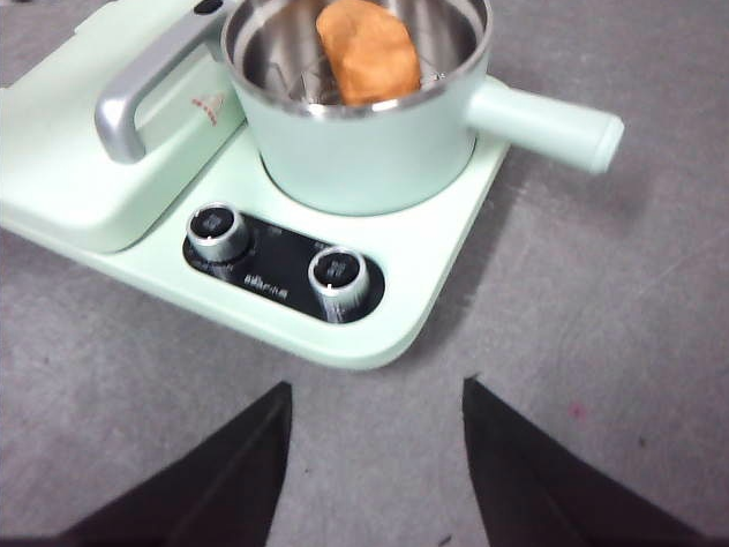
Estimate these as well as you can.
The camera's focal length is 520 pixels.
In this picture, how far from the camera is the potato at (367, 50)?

29.6 centimeters

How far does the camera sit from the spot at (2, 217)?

35.3 centimeters

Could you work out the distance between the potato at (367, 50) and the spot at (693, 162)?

27.9 centimeters

